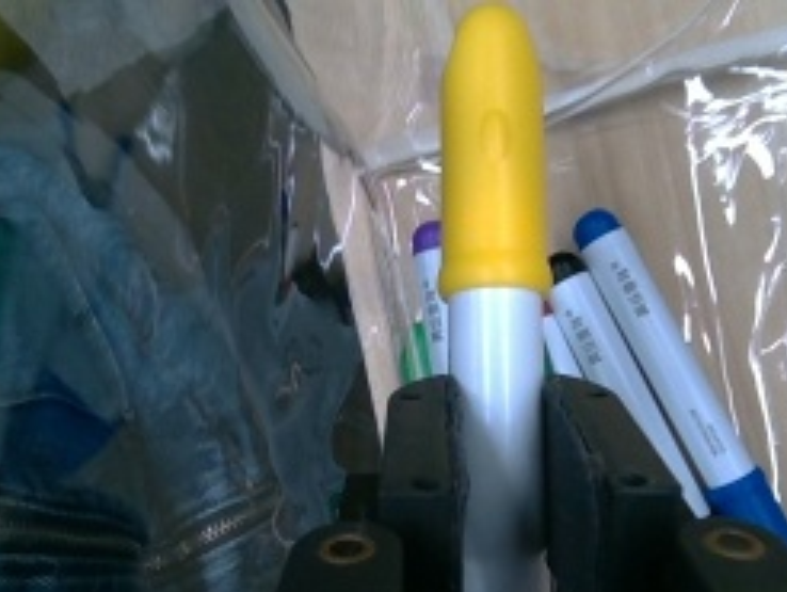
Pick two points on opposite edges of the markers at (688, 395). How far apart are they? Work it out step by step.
True size: about 1.5 cm
Opposite edges: (664, 409), (709, 384)
Size in pixels = sqrt((709 - 664)^2 + (409 - 384)^2) = 51 px
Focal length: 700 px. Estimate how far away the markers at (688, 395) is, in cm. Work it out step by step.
Distance from the camera = focal length * true size / size in pixels = 700 * 1.5 / 51 = 20.6 cm
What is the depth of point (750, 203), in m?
0.21
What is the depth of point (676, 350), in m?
0.20
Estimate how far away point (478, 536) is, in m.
0.10
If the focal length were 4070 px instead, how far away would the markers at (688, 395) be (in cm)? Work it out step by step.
Distance from the camera = focal length * true size / size in pixels = 4070 * 1.5 / 51 = 119.7 cm
